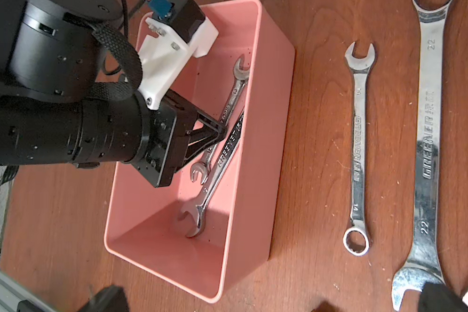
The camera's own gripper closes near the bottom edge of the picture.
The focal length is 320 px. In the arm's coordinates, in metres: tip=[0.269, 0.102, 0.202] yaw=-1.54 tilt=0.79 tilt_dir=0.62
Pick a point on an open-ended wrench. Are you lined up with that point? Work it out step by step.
Open-ended wrench: at (420, 272)
Going straight down, the gripper lands at: (395, 230)
Error right in the picture ≈ 0.018 m
Error up in the picture ≈ -0.028 m
Picture right, in the arm's axes = (cos(yaw), sin(yaw)) = (cos(-1.54), sin(-1.54)) = (0.031, -1.000)
Picture up, in the arm's axes = (-sin(yaw), cos(yaw)) = (1.000, 0.031)
Move = error right · picture right + error up · picture up = 0.018 · (0.031, -1.000) + (-0.028) · (1.000, 0.031) = (-0.027, -0.019) m
Target = tip + move = (0.269, 0.102) + (-0.027, -0.019) = (0.242, 0.083) m
Length of the move = √((-0.027)² + (-0.019)²) = 0.033 m
Lined up (within 0.02 m)? 0.033 ≥ 0.02, so no
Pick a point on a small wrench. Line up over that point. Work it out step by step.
Small wrench: at (360, 64)
Going straight down, the gripper lands at: (395, 230)
Error right in the picture ≈ -0.023 m
Error up in the picture ≈ 0.137 m
Picture right, in the arm's axes = (cos(yaw), sin(yaw)) = (cos(-1.54), sin(-1.54)) = (0.031, -1.000)
Picture up, in the arm's axes = (-sin(yaw), cos(yaw)) = (1.000, 0.031)
Move = error right · picture right + error up · picture up = -0.023 · (0.031, -1.000) + 0.137 · (1.000, 0.031) = (0.136, 0.027) m
Target = tip + move = (0.269, 0.102) + (0.136, 0.027) = (0.405, 0.129) m
Length of the move = √(0.136² + 0.027²) = 0.139 m
Lined up before moving (within 0.02 m)? 0.139 ≥ 0.02, so no
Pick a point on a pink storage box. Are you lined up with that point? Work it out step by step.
Pink storage box: at (207, 262)
Going straight down, the gripper lands at: (395, 230)
Error right in the picture ≈ -0.173 m
Error up in the picture ≈ -0.038 m
Picture right, in the arm's axes = (cos(yaw), sin(yaw)) = (cos(-1.54), sin(-1.54)) = (0.031, -1.000)
Picture up, in the arm's axes = (-sin(yaw), cos(yaw)) = (1.000, 0.031)
Move = error right · picture right + error up · picture up = -0.173 · (0.031, -1.000) + (-0.038) · (1.000, 0.031) = (-0.043, 0.172) m
Target = tip + move = (0.269, 0.102) + (-0.043, 0.172) = (0.226, 0.274) m
Length of the move = √((-0.043)² + 0.172²) = 0.177 m
Lined up (within 0.02 m)? 0.177 ≥ 0.02, so no
